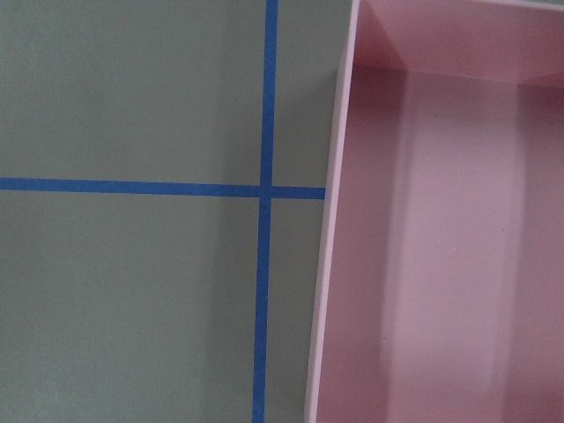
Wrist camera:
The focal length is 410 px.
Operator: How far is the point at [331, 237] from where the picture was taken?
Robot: 24.1 cm
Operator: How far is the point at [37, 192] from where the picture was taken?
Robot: 33.5 cm
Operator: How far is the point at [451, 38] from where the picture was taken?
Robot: 28.8 cm
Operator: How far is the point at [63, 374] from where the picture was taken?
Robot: 33.4 cm
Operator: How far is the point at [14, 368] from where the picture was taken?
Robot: 33.3 cm
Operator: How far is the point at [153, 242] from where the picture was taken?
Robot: 33.8 cm
